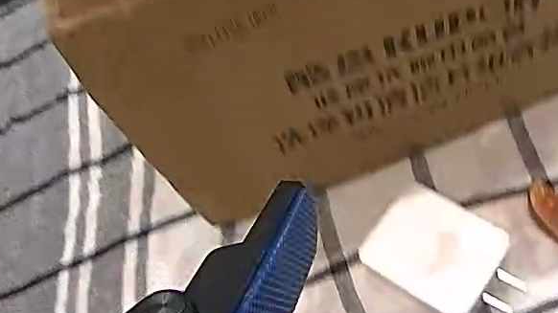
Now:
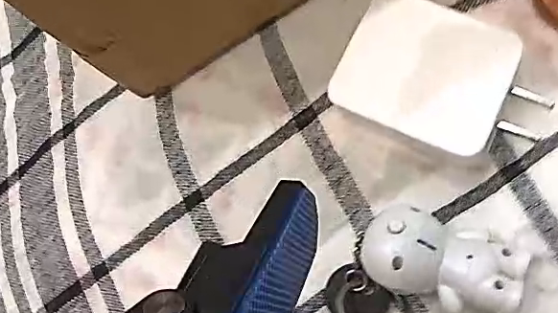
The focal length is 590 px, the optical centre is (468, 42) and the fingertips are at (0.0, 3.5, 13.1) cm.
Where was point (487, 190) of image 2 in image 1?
out of view
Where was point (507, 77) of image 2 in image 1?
[496, 261]
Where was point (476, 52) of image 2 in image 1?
[474, 240]
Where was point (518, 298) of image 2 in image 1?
out of view
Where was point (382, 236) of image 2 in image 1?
out of view
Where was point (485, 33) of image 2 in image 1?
[483, 227]
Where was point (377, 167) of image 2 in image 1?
out of view
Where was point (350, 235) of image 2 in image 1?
out of view
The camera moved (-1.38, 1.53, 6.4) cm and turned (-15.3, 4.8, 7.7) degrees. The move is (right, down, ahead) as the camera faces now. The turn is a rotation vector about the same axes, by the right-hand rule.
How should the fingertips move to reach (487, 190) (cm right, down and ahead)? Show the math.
Same point in image 1: out of view, so can't triangulate
Depth ≈ 19.4 cm
Right of the camera = (x - centre x) * depth / focal length = (487 - 468) * 19.4 / 590 = 0.6 cm
Down from the camera = (y - centre y) * depth / focal length = (190 - 42) * 19.4 / 590 = 4.9 cm
From the fingertips = (right, down, depth) - fingertips = (0.6, 4.9, 19.4) - (0.0, 3.5, 13.1) = (0.6, 1.4, 6.3) cm
Between the fingers? no
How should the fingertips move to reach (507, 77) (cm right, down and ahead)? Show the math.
Same point in image 1: (496, 261)
Lens distortion: small
Without the rotation = (496, 261) rotated by (15.3, -4.8, -7.7) degrees = (463, 92)
Parallax in x = 463 - 507 = -44 px
Pixels from centre = 463 - 468 = -5 px
Depth = (focal length * move right - pixels from centre * move ahead) / parallax = (590 * (-1.38) - (-5) * 6.4) / (-44) = (-814.2 - (-32)) / (-44) = -782.2 / (-44) = 17.8 cm
Right of the camera = (x - centre x) * depth / focal length = (507 - 468) * 17.8 / 590 = 1.2 cm
Down from the camera = (y - centre y) * depth / focal length = (77 - 42) * 17.8 / 590 = 1.1 cm
From the fingertips = (right, down, depth) - fingertips = (1.2, 1.1, 17.8) - (0.0, 3.5, 13.1) = (1.2, -2.4, 4.7) cm
Between the fingers? no
